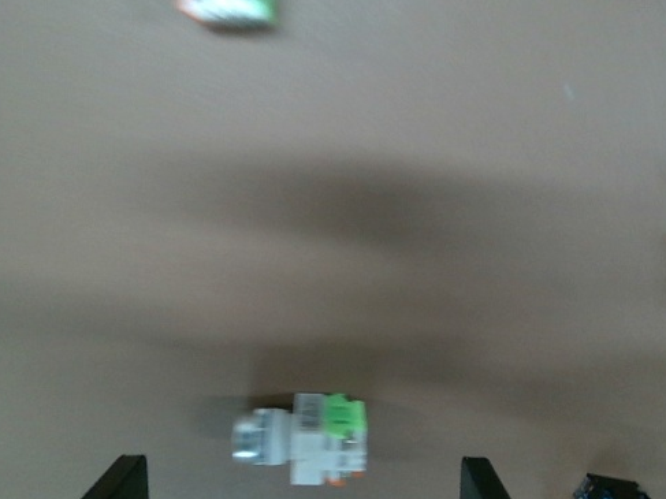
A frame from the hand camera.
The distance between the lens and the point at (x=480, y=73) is 235 mm.
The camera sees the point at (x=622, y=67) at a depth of 235 mm.
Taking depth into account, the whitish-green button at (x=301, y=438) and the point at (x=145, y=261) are 114 mm apart.
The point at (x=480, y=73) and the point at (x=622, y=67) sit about 64 mm from each other.
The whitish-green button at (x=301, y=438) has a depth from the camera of 251 mm.
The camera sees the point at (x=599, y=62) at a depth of 235 mm.
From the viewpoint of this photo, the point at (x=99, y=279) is 260 mm away.
